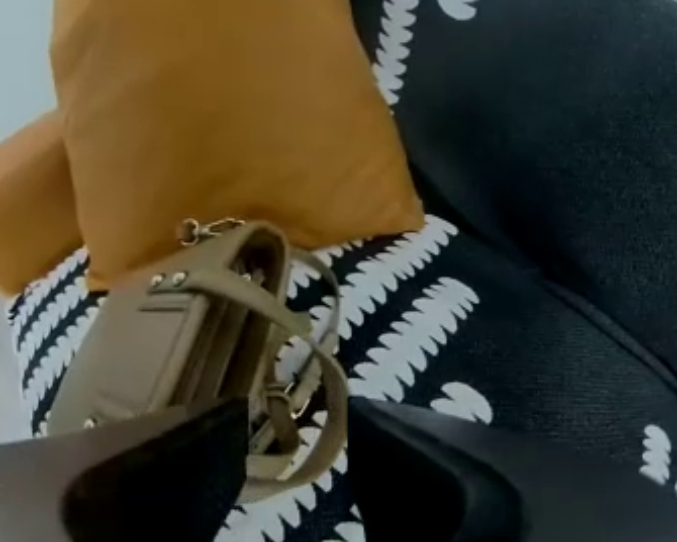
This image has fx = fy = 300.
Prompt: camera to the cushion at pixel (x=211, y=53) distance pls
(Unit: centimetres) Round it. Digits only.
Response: 21

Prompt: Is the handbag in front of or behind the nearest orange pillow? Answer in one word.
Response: front

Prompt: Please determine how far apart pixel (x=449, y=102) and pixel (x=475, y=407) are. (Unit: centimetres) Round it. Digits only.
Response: 29

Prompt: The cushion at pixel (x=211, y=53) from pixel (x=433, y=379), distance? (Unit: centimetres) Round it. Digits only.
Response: 34

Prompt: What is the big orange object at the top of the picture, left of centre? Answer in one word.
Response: cushion

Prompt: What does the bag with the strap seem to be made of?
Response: leather or faux leather

